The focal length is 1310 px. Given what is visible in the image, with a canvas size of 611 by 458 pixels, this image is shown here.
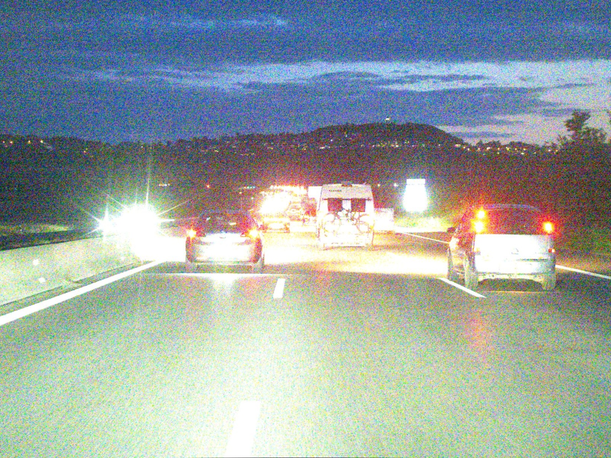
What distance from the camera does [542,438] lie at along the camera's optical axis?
28.6 feet

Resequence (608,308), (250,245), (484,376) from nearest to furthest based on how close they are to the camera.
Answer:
(484,376)
(608,308)
(250,245)

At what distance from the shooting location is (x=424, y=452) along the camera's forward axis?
828 cm

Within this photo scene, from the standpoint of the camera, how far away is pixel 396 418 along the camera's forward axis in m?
9.61

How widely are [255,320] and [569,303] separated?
608cm

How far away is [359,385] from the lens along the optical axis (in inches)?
444

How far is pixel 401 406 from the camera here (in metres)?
10.3

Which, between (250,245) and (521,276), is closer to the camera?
(521,276)

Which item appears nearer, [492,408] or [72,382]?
[492,408]

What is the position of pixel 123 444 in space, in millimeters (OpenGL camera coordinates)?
(-1177, -1385, -8472)

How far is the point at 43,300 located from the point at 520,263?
8359 millimetres

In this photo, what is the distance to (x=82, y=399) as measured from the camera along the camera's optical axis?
10.2m

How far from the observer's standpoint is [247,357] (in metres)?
13.4

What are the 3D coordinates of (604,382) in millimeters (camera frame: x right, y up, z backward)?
(2632, -1345, -11561)

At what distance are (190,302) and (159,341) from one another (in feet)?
18.8

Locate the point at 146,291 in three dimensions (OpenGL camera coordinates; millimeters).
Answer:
(-2851, -1106, -23449)

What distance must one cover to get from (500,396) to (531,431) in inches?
64.2

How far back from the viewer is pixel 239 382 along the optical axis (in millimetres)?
11408

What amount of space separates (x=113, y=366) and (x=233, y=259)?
16365 millimetres

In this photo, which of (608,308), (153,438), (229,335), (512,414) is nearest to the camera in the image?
(153,438)

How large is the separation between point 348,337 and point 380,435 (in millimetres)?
6612

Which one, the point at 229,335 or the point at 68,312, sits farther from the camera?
the point at 68,312

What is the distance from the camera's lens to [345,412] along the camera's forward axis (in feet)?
32.0
